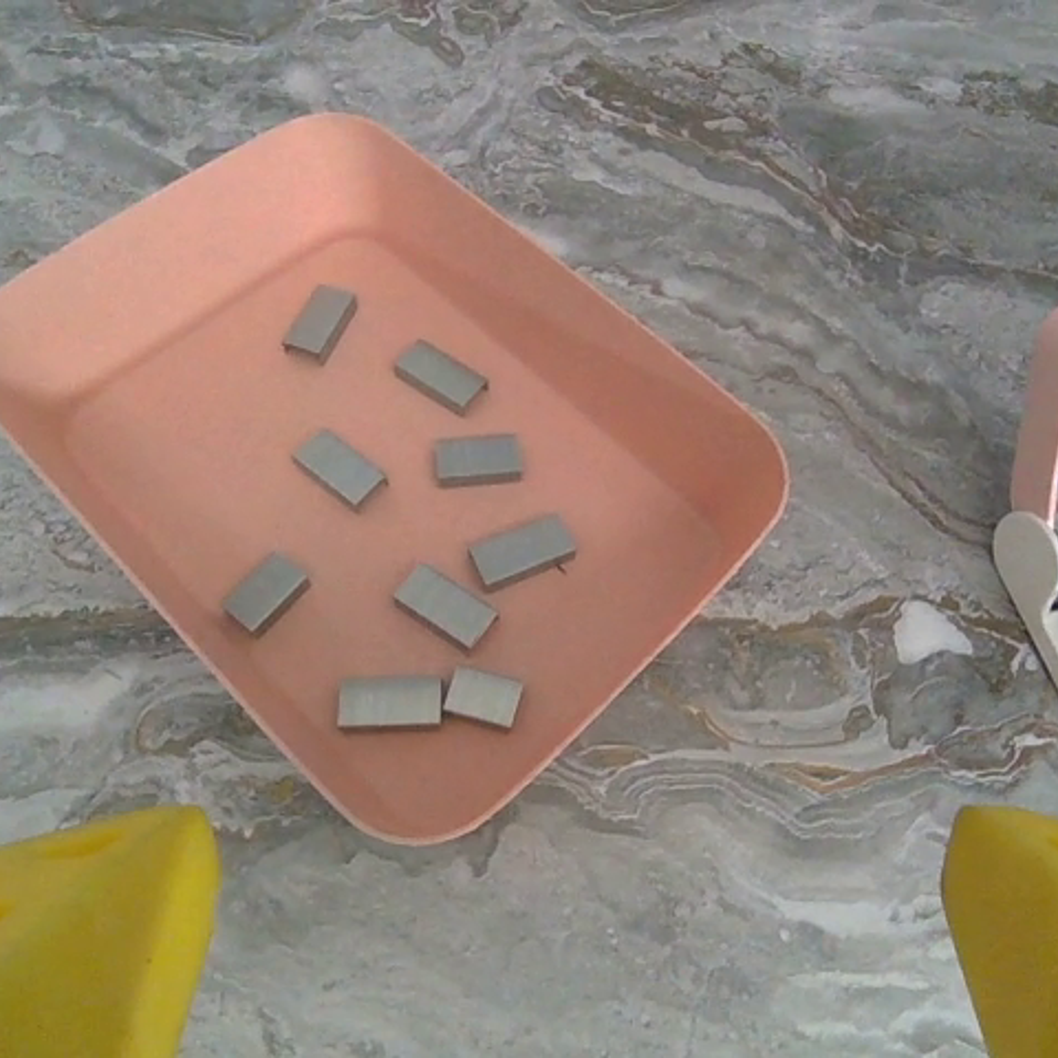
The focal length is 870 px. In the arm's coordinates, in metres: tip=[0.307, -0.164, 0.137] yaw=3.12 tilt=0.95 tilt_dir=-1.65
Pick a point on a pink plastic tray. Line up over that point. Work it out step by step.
Pink plastic tray: pixel (162, 276)
Where the gripper would land: (540, 932)
Gap right in the picture ≈ -0.114 m
Gap up in the picture ≈ 0.168 m
Picture right, in the arm's axes = (cos(yaw), sin(yaw)) = (cos(3.12), sin(3.12)) = (-1.000, 0.022)
Picture up, in the arm's axes = (-sin(yaw), cos(yaw)) = (-0.022, -1.000)
Move = gap right · picture right + gap up · picture up = -0.114 · (-1.000, 0.022) + 0.168 · (-0.022, -1.000) = (0.110, -0.171) m
Goal = tip + move = (0.307, -0.164) + (0.110, -0.171) = (0.417, -0.335) m
Distance to move = √(0.110² + (-0.171)²) = 0.203 m
Lined up already (within 0.02 m)? 0.203 ≥ 0.02, so no
